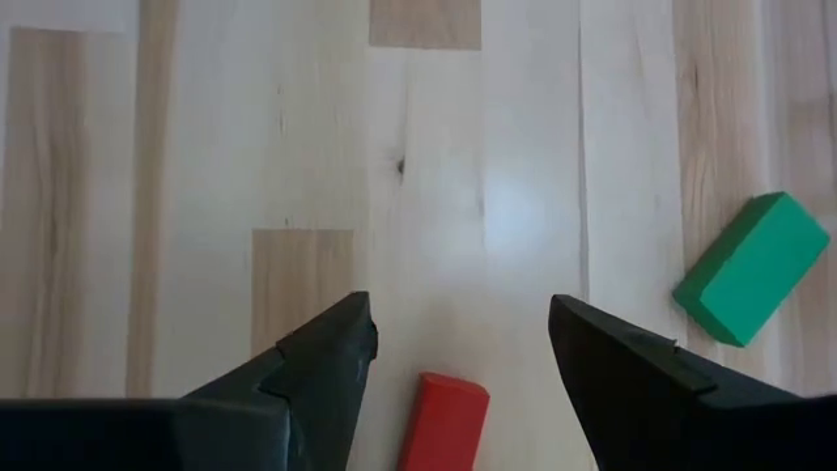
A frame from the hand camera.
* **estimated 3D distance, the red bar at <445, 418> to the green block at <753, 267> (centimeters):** 13.5
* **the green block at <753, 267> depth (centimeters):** 16.7
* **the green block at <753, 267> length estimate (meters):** 0.063
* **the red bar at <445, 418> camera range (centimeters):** 14.9
